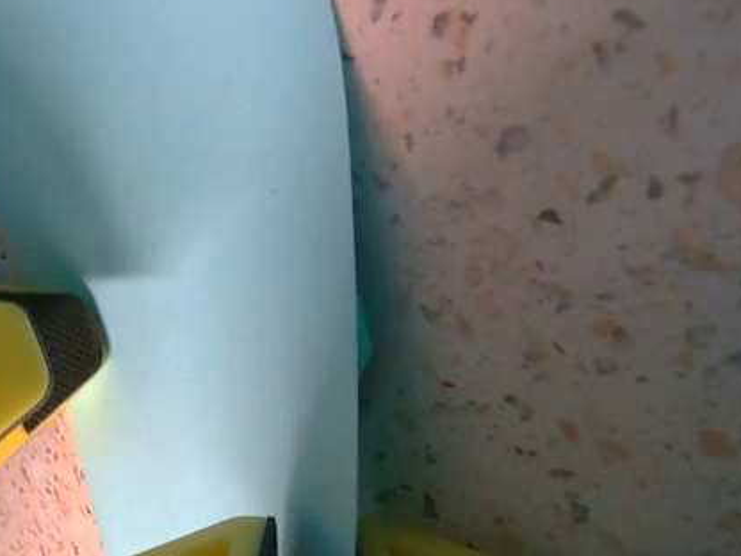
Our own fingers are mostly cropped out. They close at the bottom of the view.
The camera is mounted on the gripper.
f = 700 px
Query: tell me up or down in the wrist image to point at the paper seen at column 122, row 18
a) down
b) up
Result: b) up
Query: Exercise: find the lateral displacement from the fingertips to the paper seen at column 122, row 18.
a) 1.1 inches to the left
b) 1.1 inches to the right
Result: a) 1.1 inches to the left
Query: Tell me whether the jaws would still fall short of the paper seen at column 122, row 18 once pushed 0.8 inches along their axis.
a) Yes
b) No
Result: a) Yes
